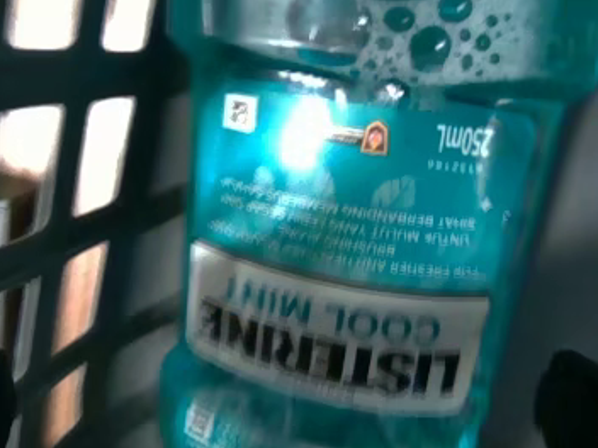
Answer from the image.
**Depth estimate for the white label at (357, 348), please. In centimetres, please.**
about 10.2 cm

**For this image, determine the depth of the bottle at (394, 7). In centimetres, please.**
about 8.4 cm

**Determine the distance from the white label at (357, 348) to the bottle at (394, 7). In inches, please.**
about 2.4 in

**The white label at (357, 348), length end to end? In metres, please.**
about 0.057 m

